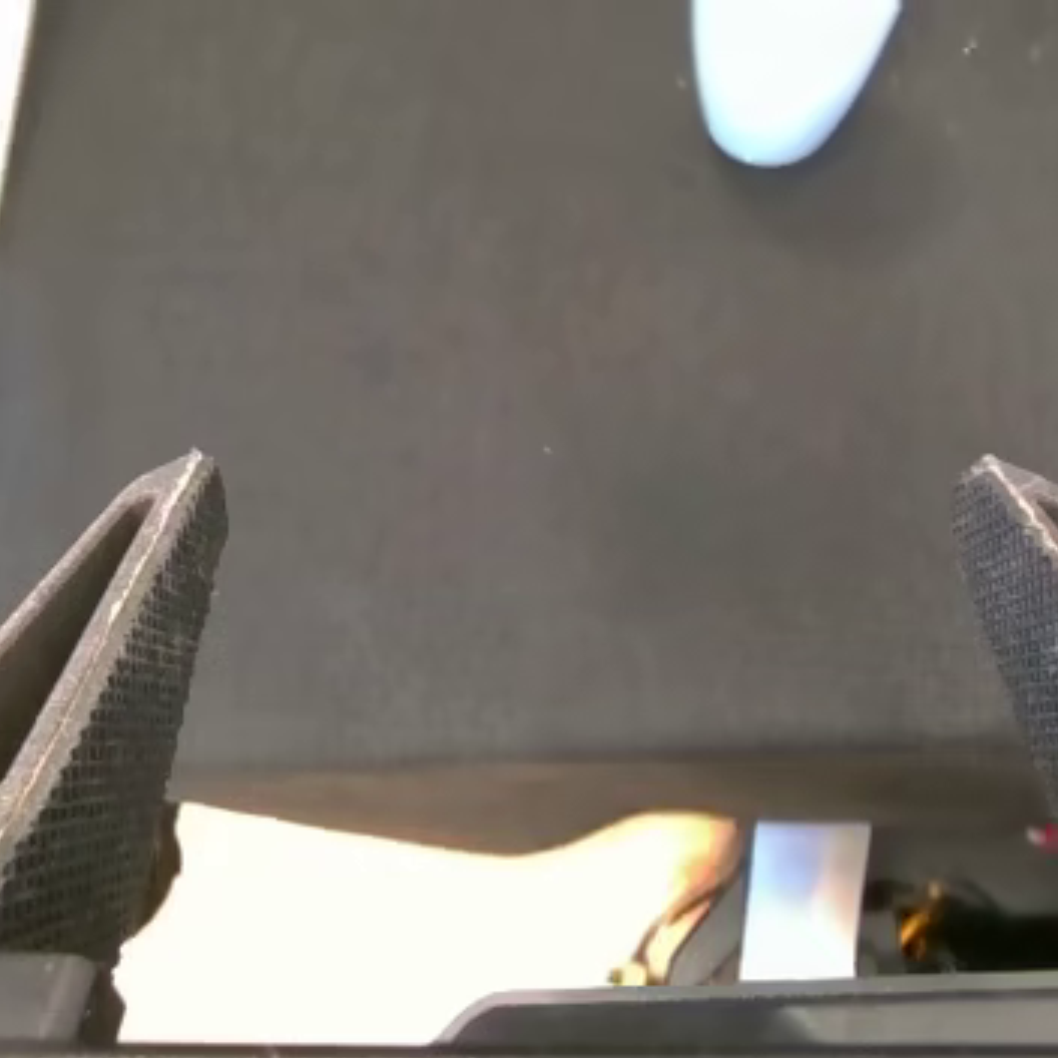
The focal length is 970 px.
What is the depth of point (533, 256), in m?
0.396
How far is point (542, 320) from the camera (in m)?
0.385
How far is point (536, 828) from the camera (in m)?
0.396
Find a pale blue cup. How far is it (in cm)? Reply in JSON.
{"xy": [788, 73], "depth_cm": 33.3}
